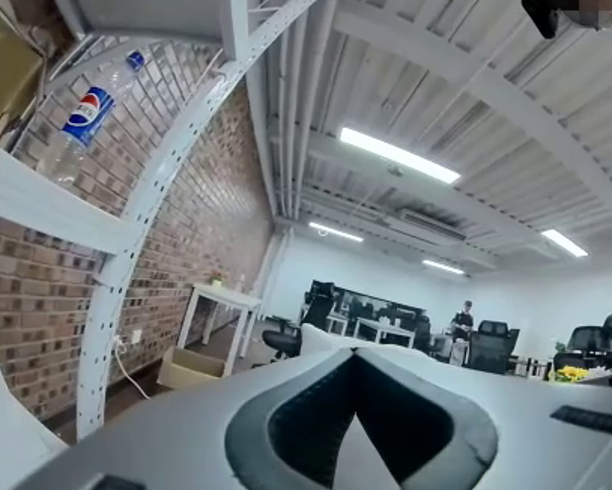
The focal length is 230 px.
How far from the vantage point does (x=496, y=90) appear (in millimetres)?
1122

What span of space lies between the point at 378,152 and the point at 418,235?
7.859 ft

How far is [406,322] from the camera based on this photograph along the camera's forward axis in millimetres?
3811

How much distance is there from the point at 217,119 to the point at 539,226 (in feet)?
15.70

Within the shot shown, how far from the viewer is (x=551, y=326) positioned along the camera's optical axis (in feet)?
7.75

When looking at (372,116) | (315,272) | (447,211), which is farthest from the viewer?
(315,272)

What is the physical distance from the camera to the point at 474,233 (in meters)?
3.45

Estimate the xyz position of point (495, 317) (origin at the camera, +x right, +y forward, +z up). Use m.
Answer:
(3.467, 3.252, -1.478)

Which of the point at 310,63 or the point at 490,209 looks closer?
the point at 310,63

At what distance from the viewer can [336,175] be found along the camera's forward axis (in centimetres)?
367.4

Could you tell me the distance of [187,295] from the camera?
2.09 metres

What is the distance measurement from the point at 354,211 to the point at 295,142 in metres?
1.83

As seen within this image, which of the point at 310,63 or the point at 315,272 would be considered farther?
the point at 315,272

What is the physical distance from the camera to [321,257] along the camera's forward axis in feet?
13.94

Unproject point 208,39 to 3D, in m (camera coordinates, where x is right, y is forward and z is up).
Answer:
(-0.235, 0.377, 0.428)

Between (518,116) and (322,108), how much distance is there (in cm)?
203.9

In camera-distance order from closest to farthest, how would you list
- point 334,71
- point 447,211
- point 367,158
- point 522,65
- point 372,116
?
point 522,65 → point 334,71 → point 372,116 → point 367,158 → point 447,211

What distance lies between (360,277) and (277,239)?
1.71m

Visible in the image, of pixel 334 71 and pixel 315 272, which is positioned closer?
pixel 334 71

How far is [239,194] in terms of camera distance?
2.64 metres

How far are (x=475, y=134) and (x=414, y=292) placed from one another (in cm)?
300.1

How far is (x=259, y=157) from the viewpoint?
2781mm

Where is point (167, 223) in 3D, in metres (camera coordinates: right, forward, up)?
(-0.921, 1.449, 0.131)
